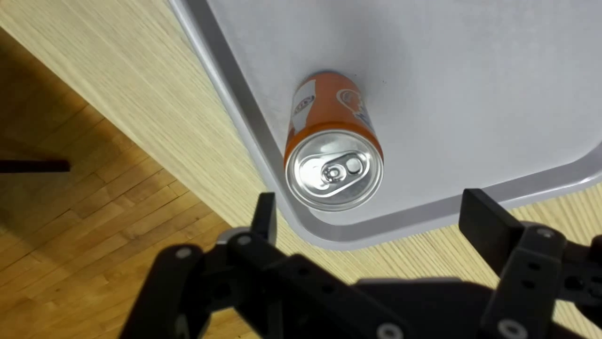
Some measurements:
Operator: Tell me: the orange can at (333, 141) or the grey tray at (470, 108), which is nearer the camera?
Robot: orange can
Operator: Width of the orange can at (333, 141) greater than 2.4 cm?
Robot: Yes.
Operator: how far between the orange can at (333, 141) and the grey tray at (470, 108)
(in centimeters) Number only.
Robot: 15.6
